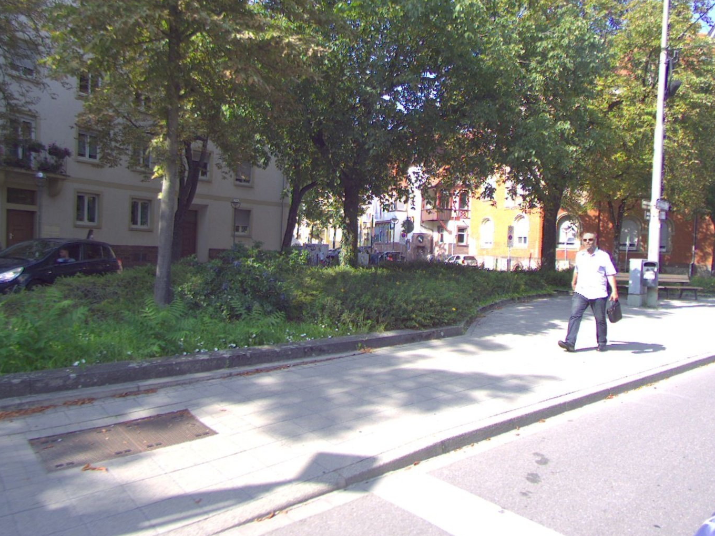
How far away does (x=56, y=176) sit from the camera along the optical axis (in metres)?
21.9

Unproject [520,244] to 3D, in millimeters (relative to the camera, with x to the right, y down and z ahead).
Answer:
(12986, -1817, 43534)

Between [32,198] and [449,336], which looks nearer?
[449,336]

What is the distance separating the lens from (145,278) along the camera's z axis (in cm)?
1020

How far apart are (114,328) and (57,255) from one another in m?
7.41

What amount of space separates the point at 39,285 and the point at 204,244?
2175cm

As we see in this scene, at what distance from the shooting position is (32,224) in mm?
21978

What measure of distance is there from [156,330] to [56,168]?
67.0 ft

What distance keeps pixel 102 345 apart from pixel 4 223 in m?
19.8

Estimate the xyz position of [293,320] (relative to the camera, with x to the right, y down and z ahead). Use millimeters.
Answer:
(-1049, 811, 8374)

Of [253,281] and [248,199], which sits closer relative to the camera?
[253,281]

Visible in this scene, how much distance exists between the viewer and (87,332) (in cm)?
597

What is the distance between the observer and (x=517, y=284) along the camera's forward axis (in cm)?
1513

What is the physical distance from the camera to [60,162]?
22.4 m

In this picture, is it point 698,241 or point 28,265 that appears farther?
point 698,241

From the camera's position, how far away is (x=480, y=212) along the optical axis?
161ft

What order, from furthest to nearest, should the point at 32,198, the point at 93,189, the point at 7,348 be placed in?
1. the point at 93,189
2. the point at 32,198
3. the point at 7,348

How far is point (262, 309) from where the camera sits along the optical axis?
6.43m

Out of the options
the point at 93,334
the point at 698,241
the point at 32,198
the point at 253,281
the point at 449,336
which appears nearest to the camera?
the point at 93,334

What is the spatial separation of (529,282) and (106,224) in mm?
19828

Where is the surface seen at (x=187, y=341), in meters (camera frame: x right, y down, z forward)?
(-1.98, 0.83, 5.93)

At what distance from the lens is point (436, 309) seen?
27.2ft

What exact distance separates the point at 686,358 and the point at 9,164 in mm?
22881
